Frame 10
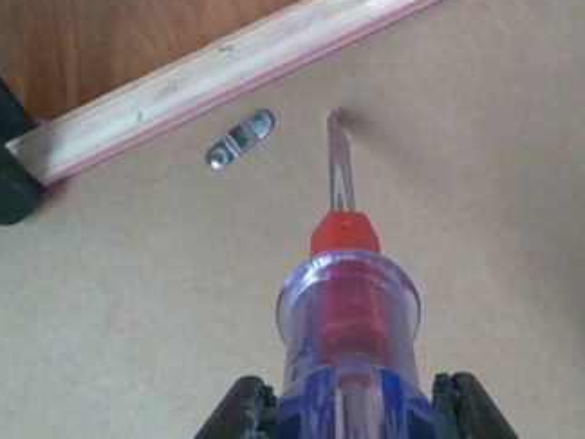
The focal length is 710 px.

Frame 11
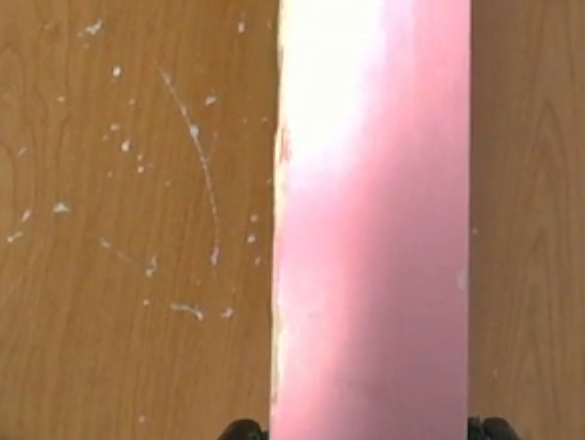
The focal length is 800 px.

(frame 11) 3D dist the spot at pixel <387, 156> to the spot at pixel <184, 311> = 39 cm
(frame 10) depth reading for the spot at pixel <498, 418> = 7 cm
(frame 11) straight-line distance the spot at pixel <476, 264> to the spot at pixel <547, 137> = 11 cm
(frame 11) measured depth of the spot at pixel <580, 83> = 59 cm
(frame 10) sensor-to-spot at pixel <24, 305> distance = 24 cm
